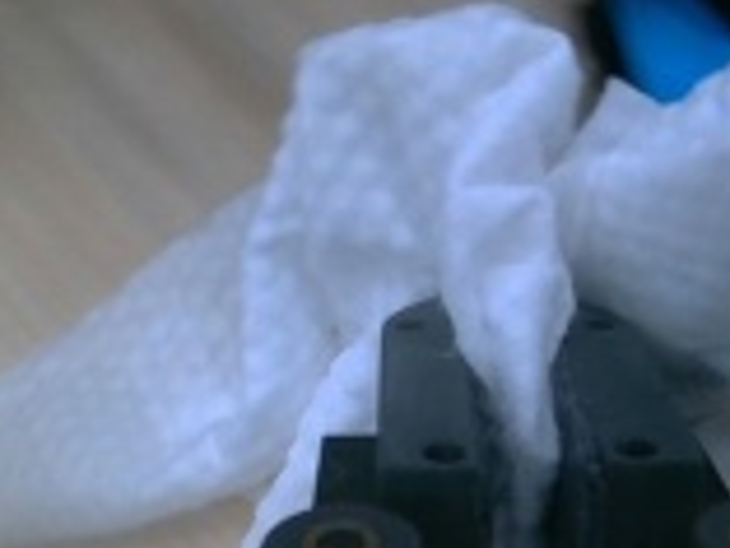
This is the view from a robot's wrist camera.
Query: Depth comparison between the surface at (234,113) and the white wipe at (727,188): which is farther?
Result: The surface at (234,113)
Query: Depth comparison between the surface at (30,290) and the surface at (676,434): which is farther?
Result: The surface at (30,290)
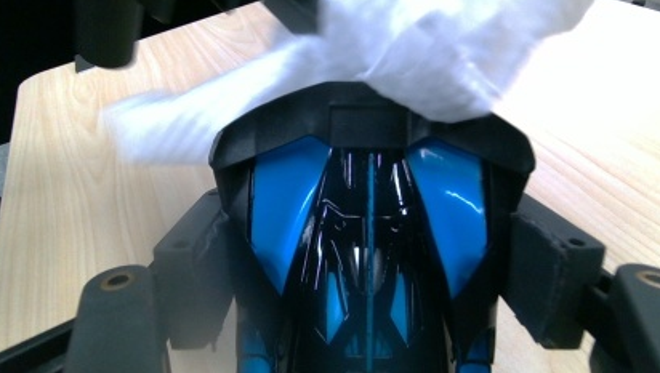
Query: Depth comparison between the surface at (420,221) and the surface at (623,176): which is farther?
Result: The surface at (623,176)
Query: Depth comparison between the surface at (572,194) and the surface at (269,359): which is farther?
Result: The surface at (572,194)
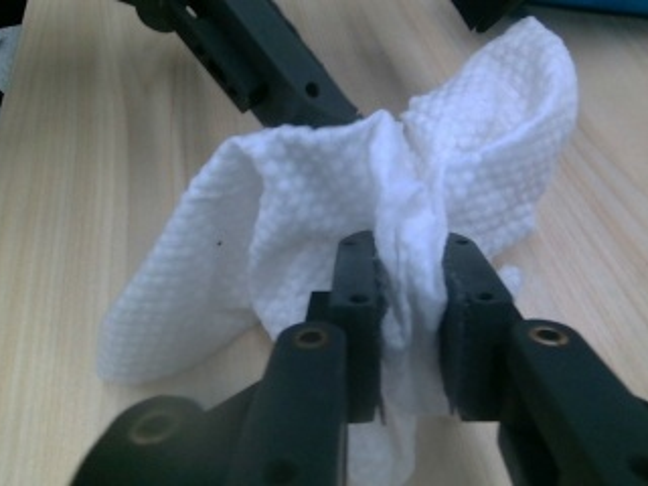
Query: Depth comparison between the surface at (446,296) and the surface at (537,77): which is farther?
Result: The surface at (537,77)
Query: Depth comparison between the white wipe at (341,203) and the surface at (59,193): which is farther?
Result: The surface at (59,193)
